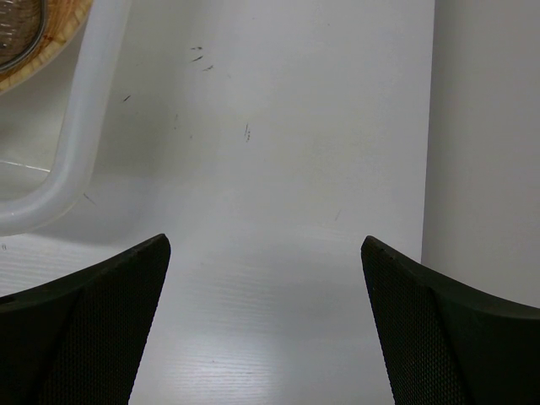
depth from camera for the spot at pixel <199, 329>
It's about 310 millimetres away.
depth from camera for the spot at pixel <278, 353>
It's about 333 millimetres away.
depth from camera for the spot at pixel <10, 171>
It's about 272 millimetres away.
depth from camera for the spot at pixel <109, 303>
It's about 97 millimetres away.
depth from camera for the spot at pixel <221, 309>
It's about 319 millimetres away.
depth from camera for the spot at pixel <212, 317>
It's about 315 millimetres away.
